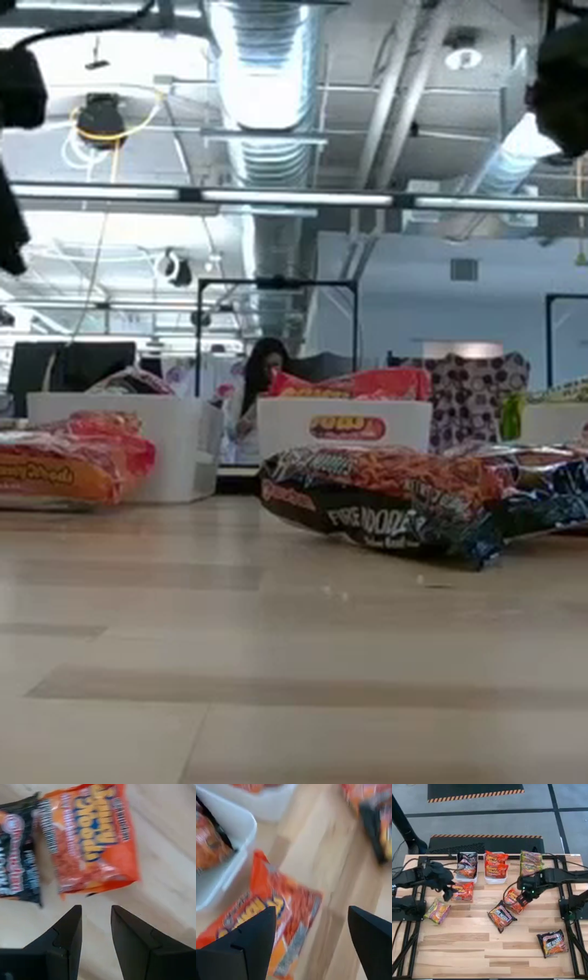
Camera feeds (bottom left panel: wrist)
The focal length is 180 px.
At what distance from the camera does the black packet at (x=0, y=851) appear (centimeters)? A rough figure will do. 21 centimeters or so.
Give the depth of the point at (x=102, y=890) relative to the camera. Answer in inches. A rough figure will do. Looks like 9 inches.
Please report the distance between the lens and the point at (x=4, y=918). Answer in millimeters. About 275 millimeters from the camera.
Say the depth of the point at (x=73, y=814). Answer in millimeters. Its depth is about 203 millimeters.
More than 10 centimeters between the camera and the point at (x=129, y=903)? yes
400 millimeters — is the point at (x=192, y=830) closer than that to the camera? yes
